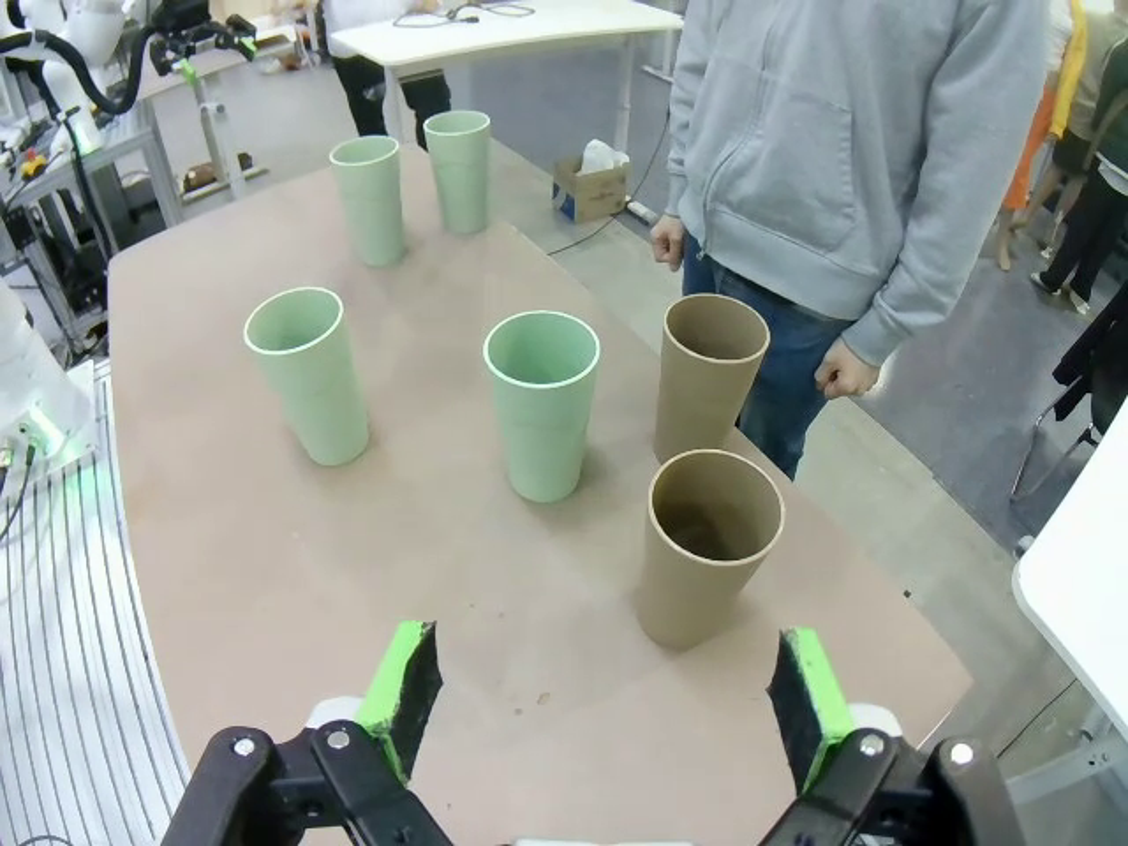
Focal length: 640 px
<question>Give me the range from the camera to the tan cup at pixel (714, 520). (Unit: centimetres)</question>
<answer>Somewhere near 45.7cm.</answer>
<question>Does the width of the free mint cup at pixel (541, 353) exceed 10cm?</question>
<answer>No.</answer>
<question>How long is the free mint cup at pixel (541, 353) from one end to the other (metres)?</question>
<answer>My estimate is 0.163m.</answer>
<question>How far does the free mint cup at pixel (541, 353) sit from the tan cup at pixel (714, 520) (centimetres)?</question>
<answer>Around 20.2cm.</answer>
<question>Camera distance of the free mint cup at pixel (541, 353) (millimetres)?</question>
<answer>It's roughly 542mm from the lens.</answer>
